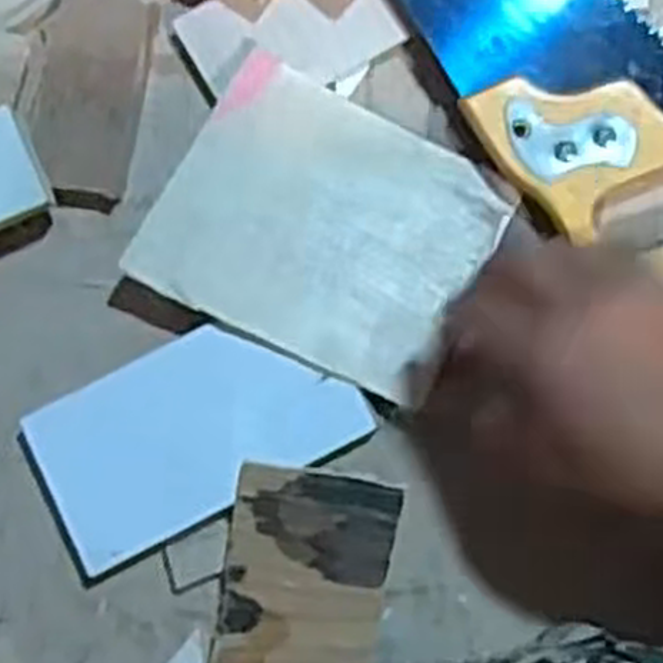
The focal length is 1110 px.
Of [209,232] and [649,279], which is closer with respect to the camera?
[649,279]

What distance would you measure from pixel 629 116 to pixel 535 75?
49 millimetres

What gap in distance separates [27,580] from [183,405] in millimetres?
112

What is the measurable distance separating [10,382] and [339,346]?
0.160 metres

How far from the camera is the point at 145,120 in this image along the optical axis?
1.821 ft

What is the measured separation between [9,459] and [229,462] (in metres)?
0.109

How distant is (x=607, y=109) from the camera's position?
49.5cm

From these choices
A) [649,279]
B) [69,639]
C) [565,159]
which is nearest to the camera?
[649,279]

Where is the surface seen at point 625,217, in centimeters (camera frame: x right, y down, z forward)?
(14.1, -5.4, 52.3)

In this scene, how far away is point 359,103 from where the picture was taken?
533 mm

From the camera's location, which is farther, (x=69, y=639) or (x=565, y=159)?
(x=69, y=639)

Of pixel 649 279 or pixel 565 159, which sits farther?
pixel 565 159

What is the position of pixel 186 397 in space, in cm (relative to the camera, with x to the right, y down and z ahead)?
(-6.4, 2.9, 52.7)

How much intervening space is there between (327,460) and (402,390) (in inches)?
1.83

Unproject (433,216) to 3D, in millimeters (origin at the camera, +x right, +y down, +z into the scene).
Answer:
(48, -54, 521)

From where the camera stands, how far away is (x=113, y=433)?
0.529m

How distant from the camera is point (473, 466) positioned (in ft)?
1.712

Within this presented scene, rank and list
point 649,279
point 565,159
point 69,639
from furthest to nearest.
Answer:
point 69,639
point 565,159
point 649,279

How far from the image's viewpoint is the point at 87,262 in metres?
0.557

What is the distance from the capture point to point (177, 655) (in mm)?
539

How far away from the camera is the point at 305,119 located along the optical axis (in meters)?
0.531

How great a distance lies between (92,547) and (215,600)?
0.198ft

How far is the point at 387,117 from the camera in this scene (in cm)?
53.3
